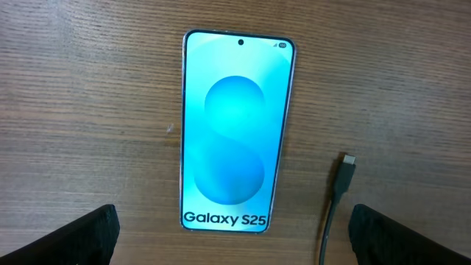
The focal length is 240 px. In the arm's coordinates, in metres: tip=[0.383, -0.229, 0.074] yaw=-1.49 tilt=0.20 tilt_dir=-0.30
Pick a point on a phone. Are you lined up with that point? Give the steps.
Phone: pixel (238, 63)
Spot straight below the gripper: (226, 152)
Gap right in the image ≈ 0.007 m
Gap up in the image ≈ 0.061 m
Image right, in the arm's axes = (cos(yaw), sin(yaw)) = (cos(-1.49), sin(-1.49)) = (0.081, -0.997)
Image up, in the arm's axes = (-sin(yaw), cos(yaw)) = (0.997, 0.081)
Move = gap right × image right + gap up × image up = 0.007 × (0.081, -0.997) + 0.061 × (0.997, 0.081) = (0.061, -0.002) m
New position = tip + move = (0.383, -0.229) + (0.061, -0.002) = (0.444, -0.231) m
Length of the move = √(0.061² + (-0.002)²) = 0.061 m
Lined up (within 0.02 m)? 0.061 ≥ 0.02, so no
